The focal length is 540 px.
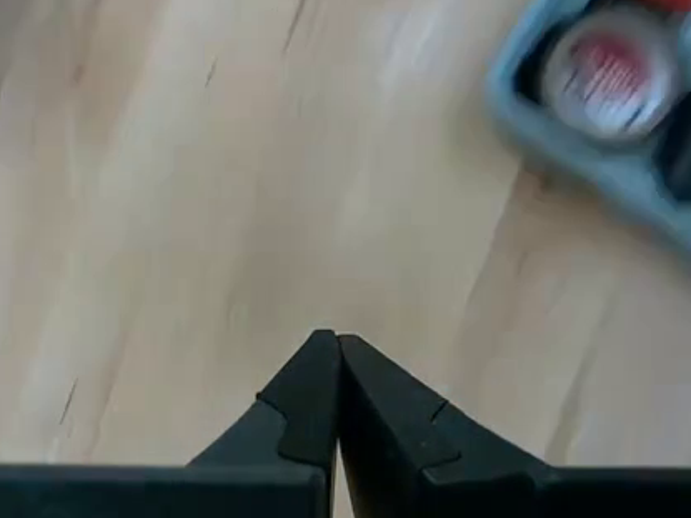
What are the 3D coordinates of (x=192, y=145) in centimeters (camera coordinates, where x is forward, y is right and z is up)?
(17.9, -5.2, 3.8)

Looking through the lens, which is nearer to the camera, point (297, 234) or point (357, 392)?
point (357, 392)

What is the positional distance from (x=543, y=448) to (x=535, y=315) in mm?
45

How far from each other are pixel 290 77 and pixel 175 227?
6.4cm

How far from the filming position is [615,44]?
0.171 metres

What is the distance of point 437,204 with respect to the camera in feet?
0.612

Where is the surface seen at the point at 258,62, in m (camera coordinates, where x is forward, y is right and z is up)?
(0.181, -0.030, 0.067)

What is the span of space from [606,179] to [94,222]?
16.4 centimetres

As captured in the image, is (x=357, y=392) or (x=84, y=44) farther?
(x=84, y=44)

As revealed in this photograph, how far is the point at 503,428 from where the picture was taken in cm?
18.9

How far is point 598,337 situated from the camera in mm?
191

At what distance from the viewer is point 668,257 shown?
0.634ft

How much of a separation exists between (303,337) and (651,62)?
13.6 cm

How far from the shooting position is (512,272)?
189 mm

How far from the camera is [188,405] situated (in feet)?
0.588

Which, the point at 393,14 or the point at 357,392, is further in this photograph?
the point at 393,14

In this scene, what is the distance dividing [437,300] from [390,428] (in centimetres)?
12.1

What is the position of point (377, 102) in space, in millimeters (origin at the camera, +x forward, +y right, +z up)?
(185, 10, 53)

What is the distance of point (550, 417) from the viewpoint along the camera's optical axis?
0.190 m

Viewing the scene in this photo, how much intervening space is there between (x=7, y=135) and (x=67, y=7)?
4.9 cm

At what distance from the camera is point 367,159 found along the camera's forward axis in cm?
18.4
